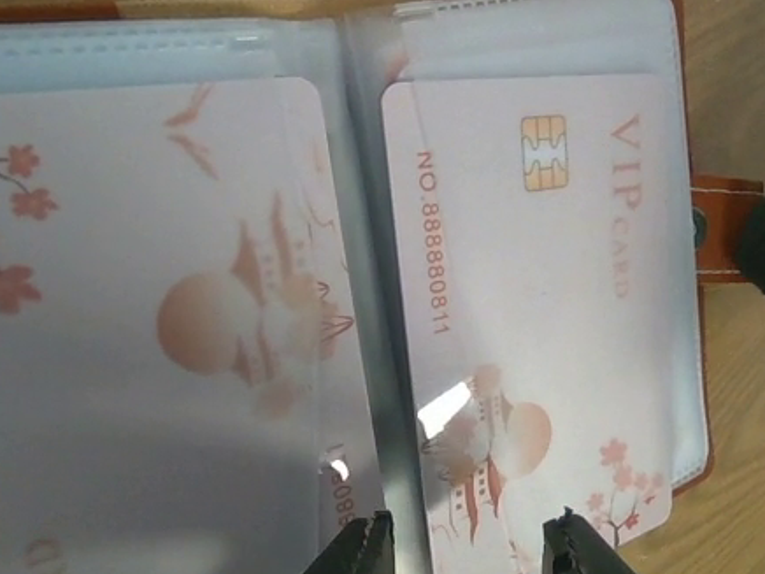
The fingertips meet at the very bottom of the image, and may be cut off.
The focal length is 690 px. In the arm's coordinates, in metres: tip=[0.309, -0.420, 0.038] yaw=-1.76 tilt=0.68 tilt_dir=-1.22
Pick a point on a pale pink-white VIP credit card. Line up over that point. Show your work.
Pale pink-white VIP credit card: pixel (551, 322)
Where the gripper would land: (425, 531)
Gap right in the image ≈ 0.025 m
Gap up in the image ≈ 0.030 m
Image right, in the arm's axes = (cos(yaw), sin(yaw)) = (cos(-1.76), sin(-1.76)) = (-0.188, -0.982)
Image up, in the arm's axes = (-sin(yaw), cos(yaw)) = (0.982, -0.188)
Move = gap right * image right + gap up * image up = 0.025 * (-0.188, -0.982) + 0.030 * (0.982, -0.188) = (0.025, -0.030) m
Target = tip + move = (0.309, -0.420) + (0.025, -0.030) = (0.334, -0.450) m
Length of the move = sqrt(0.025^2 + (-0.030)^2) = 0.039 m
Lined up before moving (within 0.02 m)? 0.039 >= 0.02, so no
